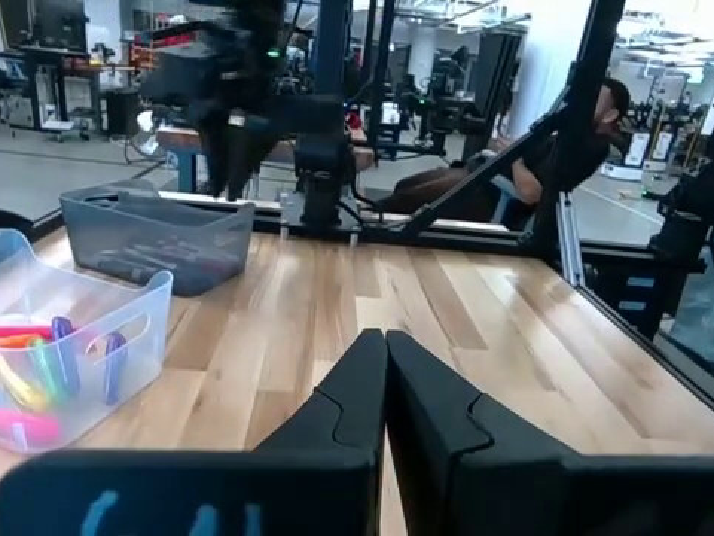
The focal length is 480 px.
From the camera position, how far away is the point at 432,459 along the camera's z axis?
70mm

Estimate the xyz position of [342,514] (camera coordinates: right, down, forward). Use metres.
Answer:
(-0.001, 0.018, 0.036)

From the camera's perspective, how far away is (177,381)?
373 millimetres

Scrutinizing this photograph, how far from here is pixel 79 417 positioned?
0.307m

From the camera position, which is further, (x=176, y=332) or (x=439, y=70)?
(x=439, y=70)

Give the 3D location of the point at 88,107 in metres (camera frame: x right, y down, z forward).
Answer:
(-2.301, -1.370, 4.063)

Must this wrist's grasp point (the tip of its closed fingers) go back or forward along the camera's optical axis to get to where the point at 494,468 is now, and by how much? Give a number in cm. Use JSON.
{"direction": "back", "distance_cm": 5.8}

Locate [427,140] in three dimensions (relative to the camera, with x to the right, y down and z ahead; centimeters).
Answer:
(46.2, -83.4, 318.1)

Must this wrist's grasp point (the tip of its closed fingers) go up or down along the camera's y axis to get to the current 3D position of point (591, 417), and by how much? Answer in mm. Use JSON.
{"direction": "down", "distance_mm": 104}

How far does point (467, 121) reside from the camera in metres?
2.608

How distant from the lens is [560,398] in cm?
42.2

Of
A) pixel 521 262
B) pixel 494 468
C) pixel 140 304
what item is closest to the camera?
pixel 494 468

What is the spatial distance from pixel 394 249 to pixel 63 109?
441.3 cm

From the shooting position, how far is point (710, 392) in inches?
17.87

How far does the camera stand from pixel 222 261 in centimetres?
54.1

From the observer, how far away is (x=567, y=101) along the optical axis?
2.280ft

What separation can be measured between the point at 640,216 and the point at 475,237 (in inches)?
129.37

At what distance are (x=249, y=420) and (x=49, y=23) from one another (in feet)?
15.405

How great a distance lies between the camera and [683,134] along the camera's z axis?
339.6 cm

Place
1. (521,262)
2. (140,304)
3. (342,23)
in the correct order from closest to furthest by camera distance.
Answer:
(140,304), (342,23), (521,262)

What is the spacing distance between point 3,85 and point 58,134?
0.532 meters

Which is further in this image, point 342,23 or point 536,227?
point 536,227

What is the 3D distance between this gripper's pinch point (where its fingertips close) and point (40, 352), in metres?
0.242

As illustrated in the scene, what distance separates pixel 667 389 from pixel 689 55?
373.7cm

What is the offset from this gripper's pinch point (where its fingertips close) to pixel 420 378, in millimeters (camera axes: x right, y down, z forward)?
(3, -2, -29)

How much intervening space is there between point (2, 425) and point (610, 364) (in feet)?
1.683

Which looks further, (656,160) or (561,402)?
(656,160)
